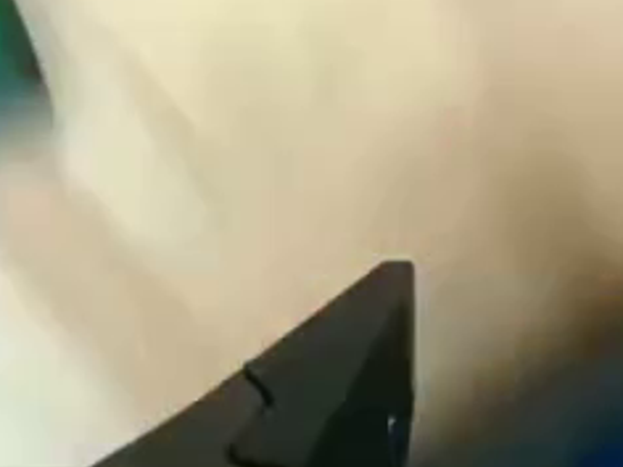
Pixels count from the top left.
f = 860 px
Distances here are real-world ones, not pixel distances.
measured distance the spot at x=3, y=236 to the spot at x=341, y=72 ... 8.8 centimetres
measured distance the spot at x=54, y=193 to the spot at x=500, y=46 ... 10.9 centimetres
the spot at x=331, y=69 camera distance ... 19.8 centimetres
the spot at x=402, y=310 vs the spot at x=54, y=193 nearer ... the spot at x=402, y=310
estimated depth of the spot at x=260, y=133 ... 20.4 centimetres
